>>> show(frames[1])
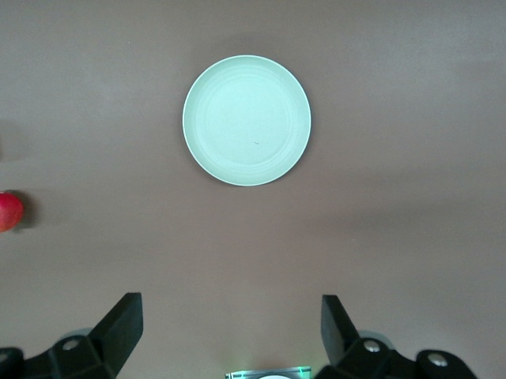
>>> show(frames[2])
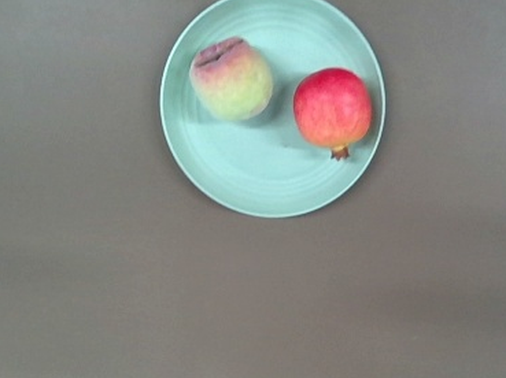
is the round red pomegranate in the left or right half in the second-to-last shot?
Left.
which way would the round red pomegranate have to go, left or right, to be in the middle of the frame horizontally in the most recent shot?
Left.
